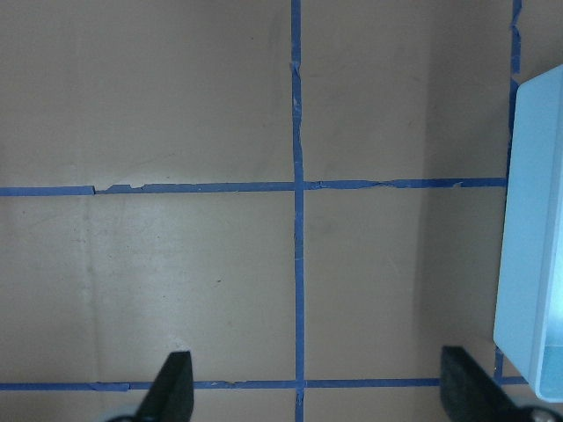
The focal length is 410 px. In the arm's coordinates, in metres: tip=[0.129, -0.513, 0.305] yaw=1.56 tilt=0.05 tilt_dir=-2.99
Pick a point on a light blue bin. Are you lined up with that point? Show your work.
Light blue bin: at (529, 321)
Going straight down, the gripper lands at: (296, 244)
Offset right in the picture ~ 0.224 m
Offset up in the picture ~ -0.071 m
Picture right, in the arm's axes = (cos(yaw), sin(yaw)) = (cos(1.56), sin(1.56)) = (0.011, 1.000)
Picture up, in the arm's axes = (-sin(yaw), cos(yaw)) = (-1.000, 0.011)
Move = offset right * picture right + offset up * picture up = 0.224 * (0.011, 1.000) + (-0.071) * (-1.000, 0.011) = (0.073, 0.223) m
Target = tip + move = (0.129, -0.513) + (0.073, 0.223) = (0.202, -0.290) m
Length of the move = sqrt(0.073**2 + 0.223**2) = 0.235 m
Lined up (within 0.02 m)? 0.235 >= 0.02, so no
